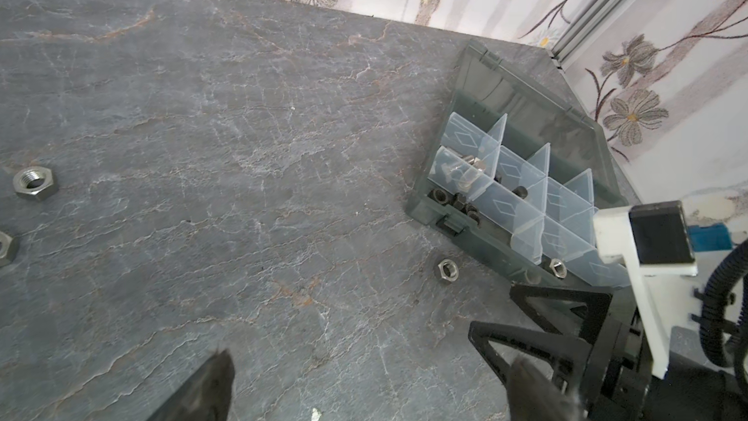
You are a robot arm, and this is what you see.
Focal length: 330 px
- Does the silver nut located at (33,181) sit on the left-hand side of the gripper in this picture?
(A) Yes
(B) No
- A
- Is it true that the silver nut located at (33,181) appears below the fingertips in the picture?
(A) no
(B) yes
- A
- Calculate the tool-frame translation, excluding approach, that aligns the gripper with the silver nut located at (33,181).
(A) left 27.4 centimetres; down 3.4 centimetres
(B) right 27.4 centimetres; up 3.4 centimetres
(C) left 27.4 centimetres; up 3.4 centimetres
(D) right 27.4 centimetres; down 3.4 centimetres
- A
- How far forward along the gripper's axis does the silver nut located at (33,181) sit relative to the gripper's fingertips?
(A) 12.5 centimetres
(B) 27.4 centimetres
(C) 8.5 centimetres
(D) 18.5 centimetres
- D
